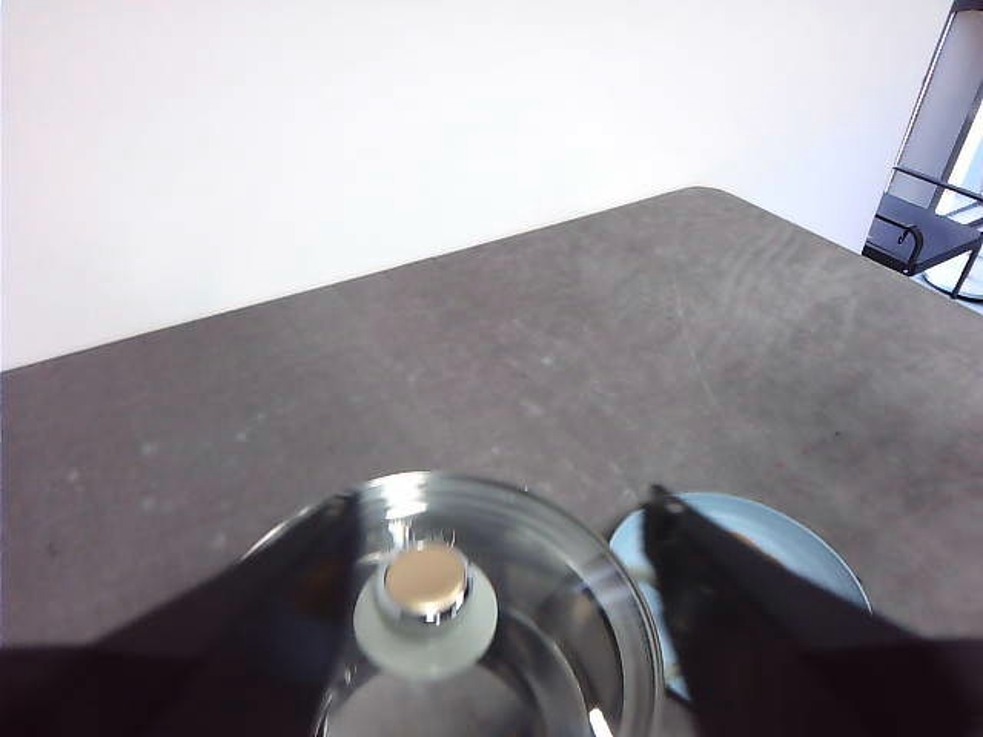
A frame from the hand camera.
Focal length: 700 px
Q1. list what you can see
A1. A shiny lid with a knob, a light blue plate, a dark table, a white wall, gripper fingers and some dark metal-framed furniture in the background.

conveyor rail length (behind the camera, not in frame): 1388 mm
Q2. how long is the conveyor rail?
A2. 1388 mm

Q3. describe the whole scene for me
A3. A dark tabletop sits against a plain white wall, with a round, shiny lid with a knob on top near the camera and a light blue plate to its right. Dark, blurry gripper fingers come in from the bottom corners. At the upper right there's a dark metal-framed piece of furniture in the background.

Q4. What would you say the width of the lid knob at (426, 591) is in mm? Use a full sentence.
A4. The real-world width of the lid knob at (426, 591) is close to 38 millimetres.

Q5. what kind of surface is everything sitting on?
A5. a dark grey-brown tabletop

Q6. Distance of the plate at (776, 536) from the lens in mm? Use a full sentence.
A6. Measured from the camera, the plate at (776, 536) is 583 millimetres away.

